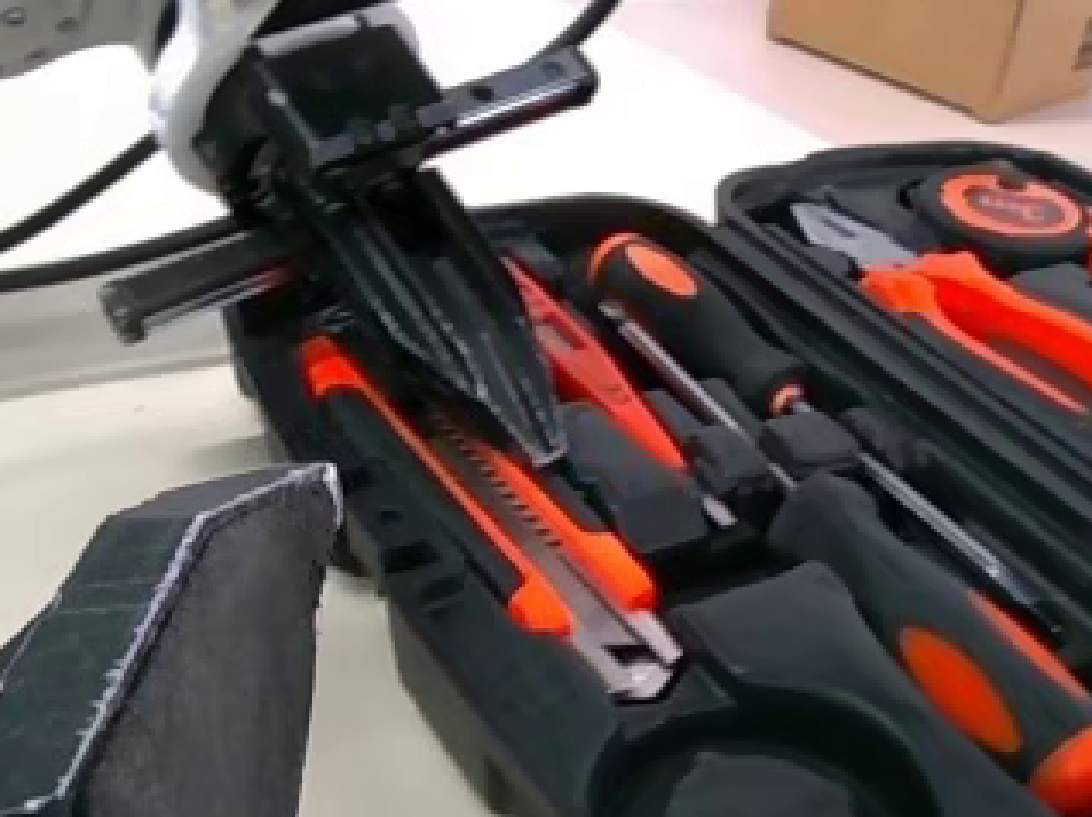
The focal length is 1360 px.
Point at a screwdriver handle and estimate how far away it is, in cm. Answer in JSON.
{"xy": [976, 664], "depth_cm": 24.7}
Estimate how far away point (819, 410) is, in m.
0.333
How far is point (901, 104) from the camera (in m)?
0.619
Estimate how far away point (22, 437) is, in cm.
32.4
